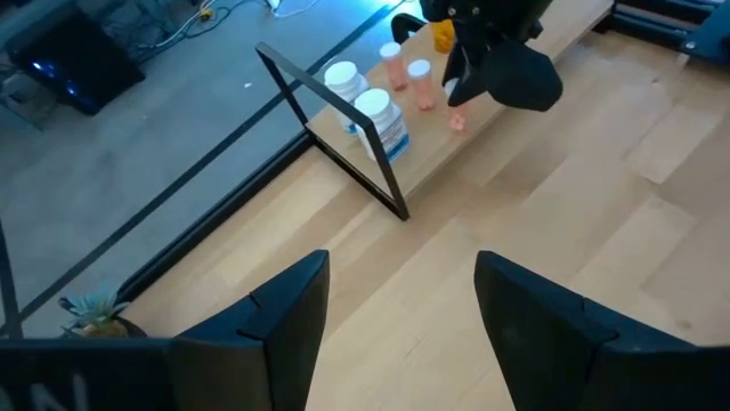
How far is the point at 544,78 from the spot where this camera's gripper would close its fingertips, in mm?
247

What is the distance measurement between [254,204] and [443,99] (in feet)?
0.992

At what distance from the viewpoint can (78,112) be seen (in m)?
2.517

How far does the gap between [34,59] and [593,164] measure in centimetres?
289.6

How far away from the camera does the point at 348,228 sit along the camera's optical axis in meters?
0.478

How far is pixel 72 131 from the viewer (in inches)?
95.34

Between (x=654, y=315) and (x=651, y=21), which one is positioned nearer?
(x=654, y=315)

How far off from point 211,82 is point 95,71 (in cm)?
79.4

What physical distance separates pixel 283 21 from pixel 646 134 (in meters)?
2.392

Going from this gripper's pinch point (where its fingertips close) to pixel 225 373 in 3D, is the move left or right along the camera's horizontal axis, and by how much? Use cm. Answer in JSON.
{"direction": "left", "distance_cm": 2.9}

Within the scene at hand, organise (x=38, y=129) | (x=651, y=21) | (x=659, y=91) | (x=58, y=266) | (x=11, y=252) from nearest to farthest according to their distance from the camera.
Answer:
1. (x=659, y=91)
2. (x=651, y=21)
3. (x=58, y=266)
4. (x=11, y=252)
5. (x=38, y=129)

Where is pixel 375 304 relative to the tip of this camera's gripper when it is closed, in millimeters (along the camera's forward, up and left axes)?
(311, -89, 1)

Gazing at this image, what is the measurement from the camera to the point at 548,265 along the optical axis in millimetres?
390

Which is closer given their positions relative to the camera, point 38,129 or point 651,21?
point 651,21

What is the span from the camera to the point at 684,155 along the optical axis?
0.406 m

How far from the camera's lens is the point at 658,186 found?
0.398 meters

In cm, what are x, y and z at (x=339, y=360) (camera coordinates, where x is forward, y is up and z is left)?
(40.1, -16.4, 3.1)

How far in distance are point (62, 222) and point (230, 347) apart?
2.558 meters

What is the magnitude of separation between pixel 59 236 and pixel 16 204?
0.547 meters

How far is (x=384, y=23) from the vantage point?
204.3cm

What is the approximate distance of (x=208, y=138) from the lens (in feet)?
6.561

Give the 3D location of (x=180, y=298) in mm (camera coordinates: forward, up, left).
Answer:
(496, -120, 253)

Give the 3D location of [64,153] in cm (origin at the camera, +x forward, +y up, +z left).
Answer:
(231.9, 35.5, 192.9)

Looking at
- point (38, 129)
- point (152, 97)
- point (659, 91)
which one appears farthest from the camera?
point (38, 129)

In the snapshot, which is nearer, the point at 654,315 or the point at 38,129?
the point at 654,315

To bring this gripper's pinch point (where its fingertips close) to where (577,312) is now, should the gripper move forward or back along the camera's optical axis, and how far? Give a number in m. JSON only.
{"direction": "back", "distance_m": 0.041}

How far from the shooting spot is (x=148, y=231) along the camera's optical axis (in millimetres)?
1780
